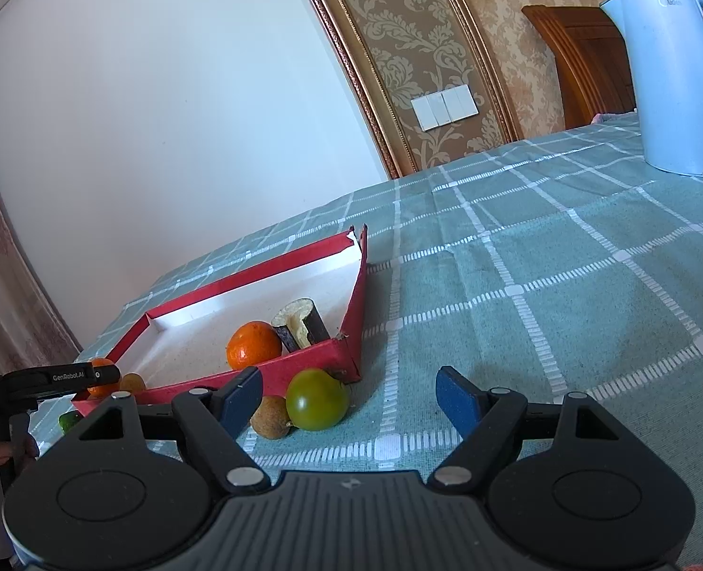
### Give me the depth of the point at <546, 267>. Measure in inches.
9.2

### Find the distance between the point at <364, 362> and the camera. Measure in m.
0.226

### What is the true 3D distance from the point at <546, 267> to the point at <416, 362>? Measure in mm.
123

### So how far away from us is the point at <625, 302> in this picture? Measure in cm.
16.6

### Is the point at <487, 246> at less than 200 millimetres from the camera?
No

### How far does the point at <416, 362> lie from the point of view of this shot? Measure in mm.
206

